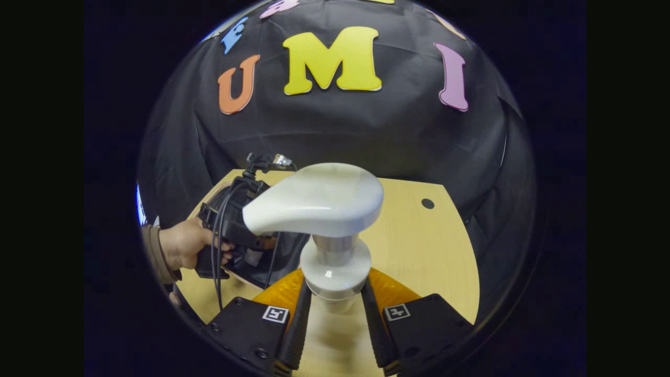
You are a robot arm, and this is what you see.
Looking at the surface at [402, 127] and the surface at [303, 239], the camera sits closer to the surface at [303, 239].
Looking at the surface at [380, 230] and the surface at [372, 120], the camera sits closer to the surface at [380, 230].
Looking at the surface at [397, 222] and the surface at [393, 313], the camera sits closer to the surface at [393, 313].
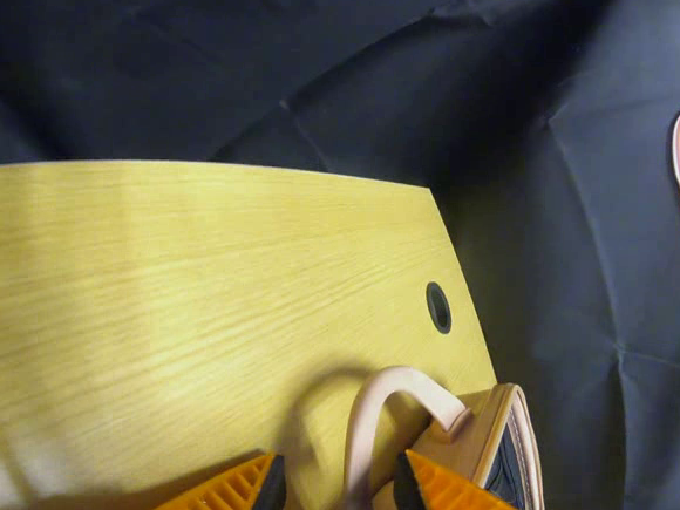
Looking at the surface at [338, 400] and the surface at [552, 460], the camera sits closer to the surface at [338, 400].
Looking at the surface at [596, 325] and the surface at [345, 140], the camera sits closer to the surface at [596, 325].
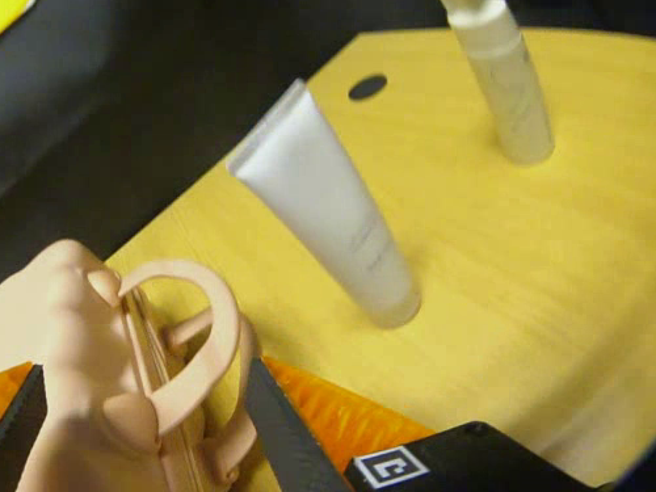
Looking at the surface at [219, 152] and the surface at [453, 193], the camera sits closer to the surface at [453, 193].
